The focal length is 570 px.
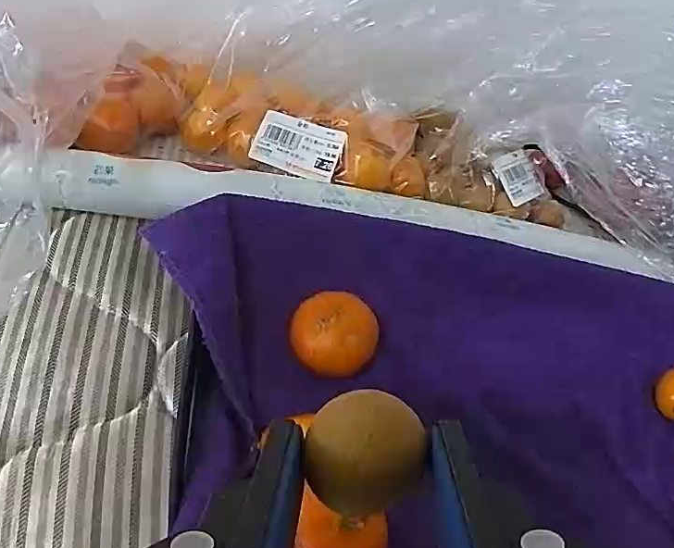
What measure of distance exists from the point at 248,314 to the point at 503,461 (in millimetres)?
142

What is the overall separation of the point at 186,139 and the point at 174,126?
0.014 metres

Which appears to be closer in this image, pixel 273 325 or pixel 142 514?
pixel 142 514

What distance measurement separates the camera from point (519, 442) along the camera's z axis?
0.264m

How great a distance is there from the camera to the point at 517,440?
26.6cm

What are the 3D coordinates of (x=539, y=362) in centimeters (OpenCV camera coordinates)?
(11.5, 5.0, 30.8)

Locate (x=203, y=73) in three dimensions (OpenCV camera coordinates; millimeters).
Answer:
(-93, -138, 367)

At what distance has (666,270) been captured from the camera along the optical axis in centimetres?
36.5

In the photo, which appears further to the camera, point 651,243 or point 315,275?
point 651,243

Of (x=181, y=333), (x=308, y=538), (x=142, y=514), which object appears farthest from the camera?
(x=181, y=333)

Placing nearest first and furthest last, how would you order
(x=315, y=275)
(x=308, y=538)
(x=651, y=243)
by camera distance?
(x=308, y=538), (x=315, y=275), (x=651, y=243)

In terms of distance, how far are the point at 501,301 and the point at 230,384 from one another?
172mm

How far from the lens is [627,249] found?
374 millimetres

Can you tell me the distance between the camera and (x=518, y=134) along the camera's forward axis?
1.237 ft

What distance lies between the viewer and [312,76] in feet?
1.229

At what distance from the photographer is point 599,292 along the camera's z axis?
1.114 ft

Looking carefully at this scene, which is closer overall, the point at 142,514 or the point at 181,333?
the point at 142,514

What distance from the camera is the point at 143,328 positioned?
26.9 centimetres

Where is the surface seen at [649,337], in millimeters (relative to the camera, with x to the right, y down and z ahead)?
(209, 42, 340)

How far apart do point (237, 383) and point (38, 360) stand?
98mm

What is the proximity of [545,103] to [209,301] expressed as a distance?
0.285 meters

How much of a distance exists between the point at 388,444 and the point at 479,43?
1.157 ft

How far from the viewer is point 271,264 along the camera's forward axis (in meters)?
0.292
